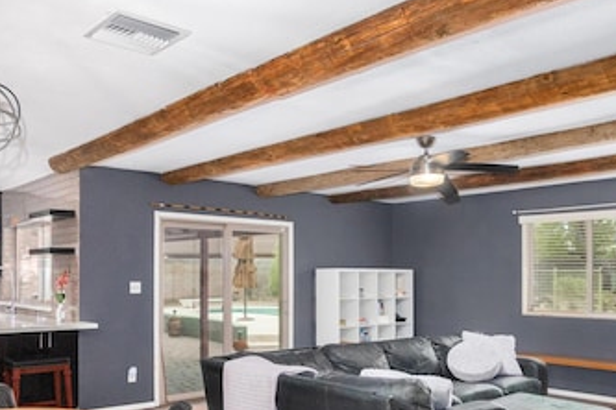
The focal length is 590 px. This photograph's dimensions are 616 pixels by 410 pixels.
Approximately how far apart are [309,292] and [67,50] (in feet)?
17.0

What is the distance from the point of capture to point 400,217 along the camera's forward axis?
8.81m

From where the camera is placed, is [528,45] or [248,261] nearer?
[528,45]

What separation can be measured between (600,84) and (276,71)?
1.75m

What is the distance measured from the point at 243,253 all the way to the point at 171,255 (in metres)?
0.98

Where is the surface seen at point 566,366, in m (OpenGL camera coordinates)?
(2.98, -1.88, -6.74)

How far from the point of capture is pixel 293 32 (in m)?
2.91

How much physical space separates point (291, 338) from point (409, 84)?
4.52m

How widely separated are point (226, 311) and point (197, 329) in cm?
41

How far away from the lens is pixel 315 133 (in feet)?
16.3

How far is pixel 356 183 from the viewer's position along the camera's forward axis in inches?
264

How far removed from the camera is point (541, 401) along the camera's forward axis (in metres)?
4.29

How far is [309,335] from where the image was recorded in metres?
7.64

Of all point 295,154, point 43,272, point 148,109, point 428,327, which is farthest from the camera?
point 428,327

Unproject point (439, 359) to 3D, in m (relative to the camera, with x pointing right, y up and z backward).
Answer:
(1.21, -1.43, -5.37)

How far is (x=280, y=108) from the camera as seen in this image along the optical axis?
164 inches

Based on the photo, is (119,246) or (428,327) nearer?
(119,246)

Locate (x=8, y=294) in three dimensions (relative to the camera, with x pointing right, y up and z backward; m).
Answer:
(-3.96, -1.19, -7.57)

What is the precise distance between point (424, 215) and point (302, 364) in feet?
15.2

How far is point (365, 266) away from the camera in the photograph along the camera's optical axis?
847cm

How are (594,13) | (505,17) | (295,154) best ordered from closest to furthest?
(505,17) < (594,13) < (295,154)

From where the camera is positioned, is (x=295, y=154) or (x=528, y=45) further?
(x=295, y=154)

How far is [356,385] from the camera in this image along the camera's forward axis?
309 cm
